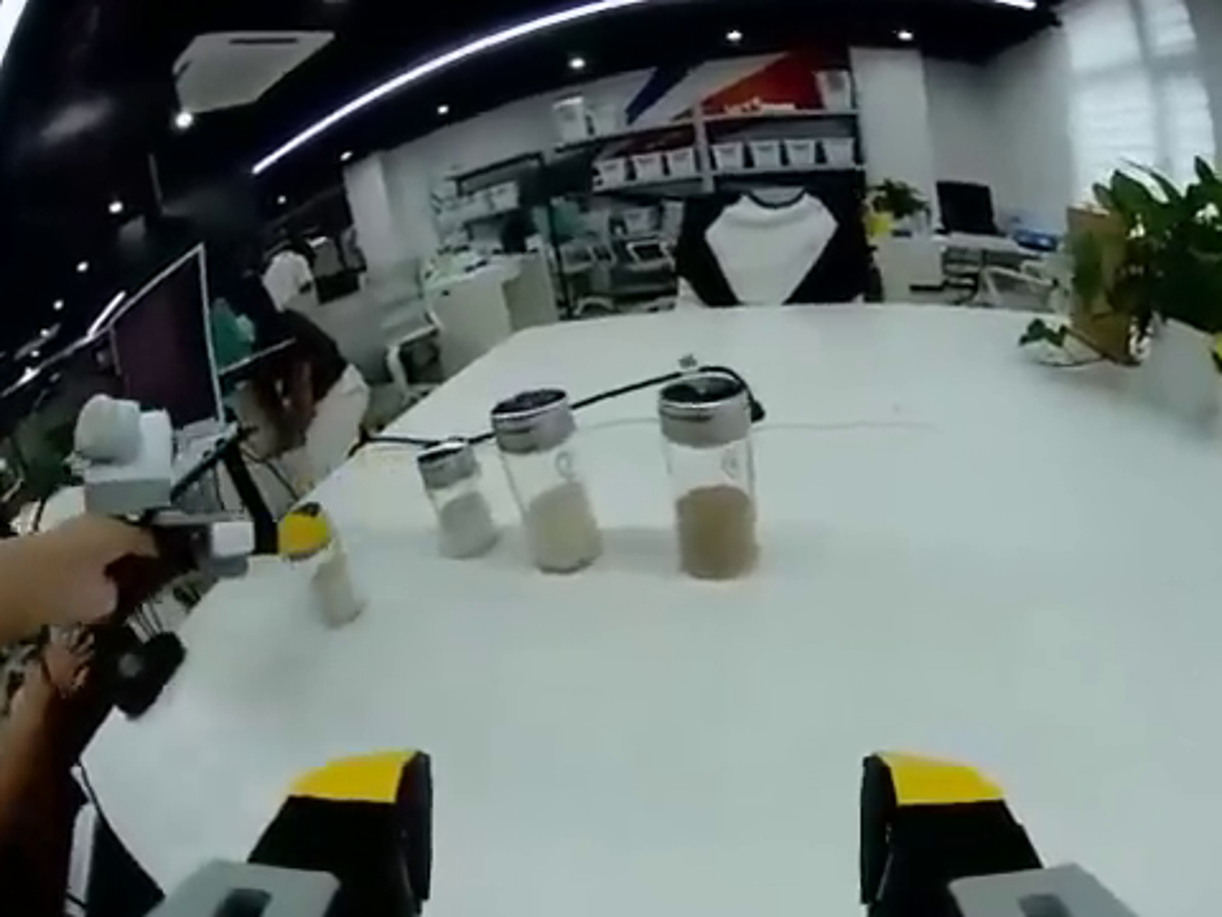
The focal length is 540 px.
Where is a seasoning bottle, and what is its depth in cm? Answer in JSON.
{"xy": [535, 426], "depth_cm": 33.0}
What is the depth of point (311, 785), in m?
0.08
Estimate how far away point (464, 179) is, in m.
4.50
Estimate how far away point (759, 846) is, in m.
0.20
